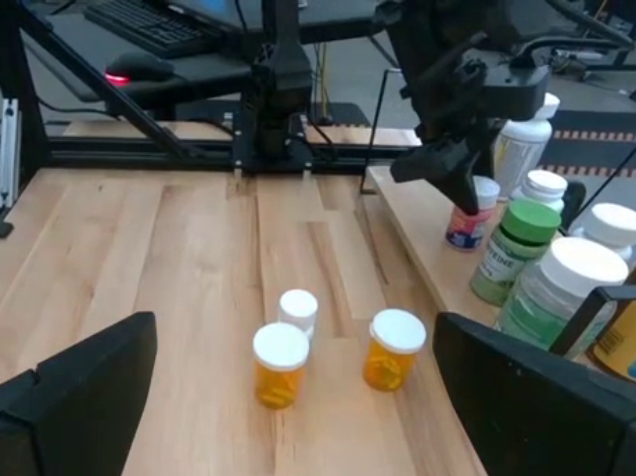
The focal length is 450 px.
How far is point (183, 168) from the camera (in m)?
0.700
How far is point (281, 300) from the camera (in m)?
0.400
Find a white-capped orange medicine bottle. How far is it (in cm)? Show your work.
Location: (395, 327)
Opposite edges: (371, 385), (408, 312)
Size in pixels = sqrt((408 - 371)^2 + (385 - 312)^2) = 82 px
Real size: about 7.5 cm
Depth = focal length * real size / size in pixels = 450 * 7.5 / 82 = 41.2 cm
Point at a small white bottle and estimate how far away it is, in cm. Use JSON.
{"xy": [543, 187], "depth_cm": 47.0}
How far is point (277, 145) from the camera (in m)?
0.690
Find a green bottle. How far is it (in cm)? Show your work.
Location: (521, 237)
Opposite edges: (488, 302), (539, 204)
Size in pixels = sqrt((539 - 488)^2 + (302 - 204)^2) = 110 px
Real size: about 10.3 cm
Depth = focal length * real size / size in pixels = 450 * 10.3 / 110 = 42.1 cm
